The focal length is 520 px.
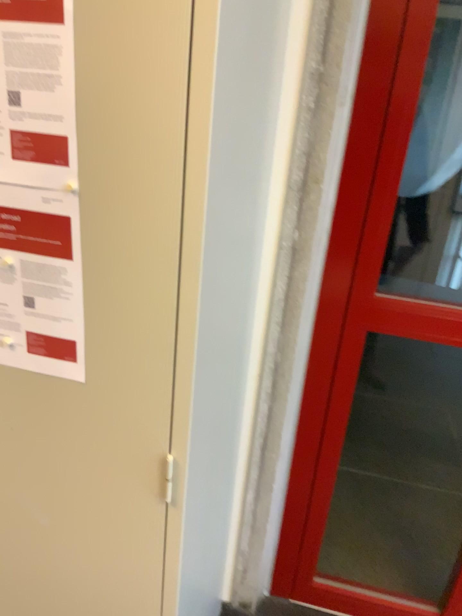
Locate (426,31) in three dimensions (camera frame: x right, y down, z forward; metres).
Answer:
(0.39, -0.54, 1.03)

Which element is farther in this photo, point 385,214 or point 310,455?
point 310,455

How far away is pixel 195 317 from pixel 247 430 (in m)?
0.73

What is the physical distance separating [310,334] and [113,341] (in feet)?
2.17

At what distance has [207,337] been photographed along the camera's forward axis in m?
0.80

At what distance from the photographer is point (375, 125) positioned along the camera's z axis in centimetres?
112

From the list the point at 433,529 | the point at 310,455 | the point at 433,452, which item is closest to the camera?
the point at 310,455

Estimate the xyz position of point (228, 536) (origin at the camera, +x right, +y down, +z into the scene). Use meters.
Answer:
(0.00, 0.69, 1.52)

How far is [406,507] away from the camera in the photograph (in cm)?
216

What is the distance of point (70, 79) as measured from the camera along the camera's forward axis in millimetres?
641

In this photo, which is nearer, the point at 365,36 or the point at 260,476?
the point at 365,36

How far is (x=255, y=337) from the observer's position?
1267mm

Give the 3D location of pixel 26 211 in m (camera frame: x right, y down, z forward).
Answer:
(-0.29, -0.13, 0.73)

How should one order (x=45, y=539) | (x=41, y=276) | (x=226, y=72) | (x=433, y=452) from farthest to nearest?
(x=433, y=452) → (x=45, y=539) → (x=41, y=276) → (x=226, y=72)

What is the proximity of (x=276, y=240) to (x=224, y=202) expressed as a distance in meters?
0.44

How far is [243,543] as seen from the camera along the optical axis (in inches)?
61.2

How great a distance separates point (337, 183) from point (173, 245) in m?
0.61

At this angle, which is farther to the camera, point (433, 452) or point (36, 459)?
point (433, 452)

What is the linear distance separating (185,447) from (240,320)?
0.27 m

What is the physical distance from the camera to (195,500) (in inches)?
37.2

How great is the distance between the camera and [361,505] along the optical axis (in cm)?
216

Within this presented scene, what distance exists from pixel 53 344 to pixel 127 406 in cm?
15

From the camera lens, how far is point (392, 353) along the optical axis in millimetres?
3471
